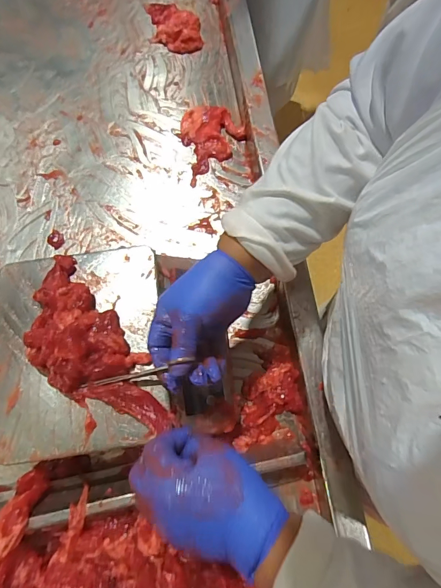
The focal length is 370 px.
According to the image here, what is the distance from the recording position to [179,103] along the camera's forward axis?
0.656m

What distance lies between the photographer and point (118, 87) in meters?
0.667

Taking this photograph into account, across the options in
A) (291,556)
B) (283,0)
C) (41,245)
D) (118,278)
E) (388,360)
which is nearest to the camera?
(388,360)

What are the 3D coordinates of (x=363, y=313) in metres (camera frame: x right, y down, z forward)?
(0.102, 0.014, 0.266)

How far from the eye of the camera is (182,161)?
62.1 cm

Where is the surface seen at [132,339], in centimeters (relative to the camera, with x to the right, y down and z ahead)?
(-10.0, 5.1, 42.1)

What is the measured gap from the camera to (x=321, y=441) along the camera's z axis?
1.528ft

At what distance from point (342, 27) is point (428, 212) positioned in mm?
1866

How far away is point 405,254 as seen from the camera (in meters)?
0.219

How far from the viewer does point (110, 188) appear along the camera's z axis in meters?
0.615

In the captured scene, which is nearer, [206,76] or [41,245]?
[41,245]

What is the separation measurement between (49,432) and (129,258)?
212 mm

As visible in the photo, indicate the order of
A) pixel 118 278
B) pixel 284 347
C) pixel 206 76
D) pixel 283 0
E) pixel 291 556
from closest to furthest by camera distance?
pixel 291 556 < pixel 118 278 < pixel 284 347 < pixel 206 76 < pixel 283 0

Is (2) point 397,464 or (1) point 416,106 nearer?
(2) point 397,464

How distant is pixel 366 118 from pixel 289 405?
0.355 meters

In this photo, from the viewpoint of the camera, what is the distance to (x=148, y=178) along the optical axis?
618 mm

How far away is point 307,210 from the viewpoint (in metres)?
0.355

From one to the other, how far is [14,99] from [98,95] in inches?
5.71

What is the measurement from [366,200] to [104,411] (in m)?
0.331

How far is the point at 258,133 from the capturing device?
596mm

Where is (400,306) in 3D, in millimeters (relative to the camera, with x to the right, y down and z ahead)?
(104, 7, 214)

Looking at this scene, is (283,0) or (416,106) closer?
(416,106)

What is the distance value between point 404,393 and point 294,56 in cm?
125.3
